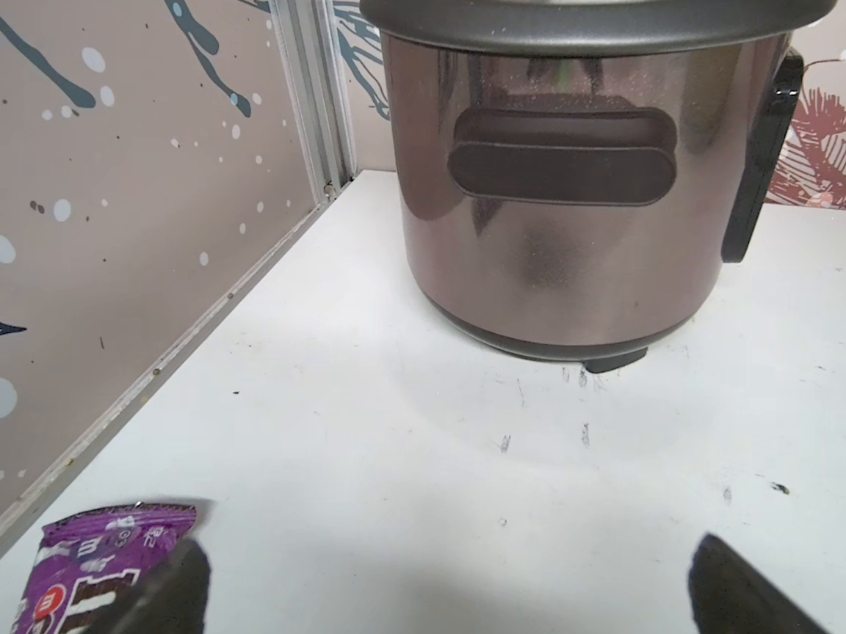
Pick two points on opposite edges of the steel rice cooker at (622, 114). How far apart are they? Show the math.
True span ≈ 19.1 cm
Edges: (378, 26), (773, 169)
Span in pixels = √((773 - 378)² + (169 - 26)²) = 420 px
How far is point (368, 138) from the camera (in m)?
0.533
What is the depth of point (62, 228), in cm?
30.0
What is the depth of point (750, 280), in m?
0.330
